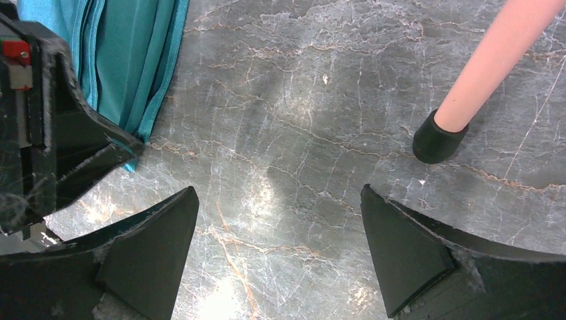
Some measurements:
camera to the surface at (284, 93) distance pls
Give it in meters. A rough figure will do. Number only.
0.18
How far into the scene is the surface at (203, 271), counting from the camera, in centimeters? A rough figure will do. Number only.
21
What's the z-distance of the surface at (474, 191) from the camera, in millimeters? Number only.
148
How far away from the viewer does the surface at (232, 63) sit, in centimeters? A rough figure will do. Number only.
19
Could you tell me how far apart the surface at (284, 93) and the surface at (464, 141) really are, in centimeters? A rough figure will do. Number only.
10
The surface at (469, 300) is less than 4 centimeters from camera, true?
No.
